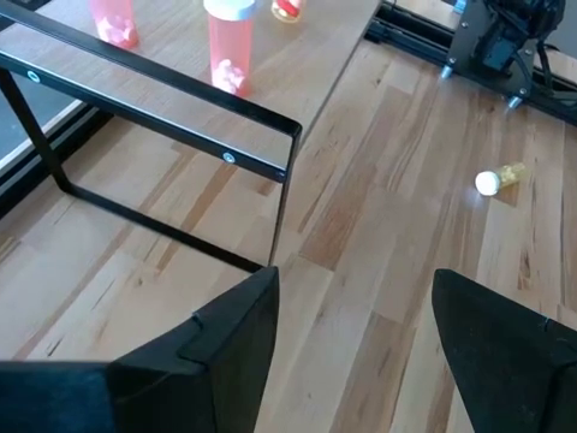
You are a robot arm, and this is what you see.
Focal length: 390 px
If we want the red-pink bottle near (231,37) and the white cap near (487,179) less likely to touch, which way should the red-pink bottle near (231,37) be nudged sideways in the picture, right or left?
left
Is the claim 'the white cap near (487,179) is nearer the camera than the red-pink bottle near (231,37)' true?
no
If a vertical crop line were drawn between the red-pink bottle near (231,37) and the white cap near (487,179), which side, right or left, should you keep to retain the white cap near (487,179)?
right
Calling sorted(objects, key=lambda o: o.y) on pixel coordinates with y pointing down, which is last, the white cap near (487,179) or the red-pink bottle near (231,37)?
the white cap
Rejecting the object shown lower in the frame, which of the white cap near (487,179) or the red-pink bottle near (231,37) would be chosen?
the red-pink bottle
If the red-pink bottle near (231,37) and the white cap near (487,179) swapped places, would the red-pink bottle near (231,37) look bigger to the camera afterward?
no
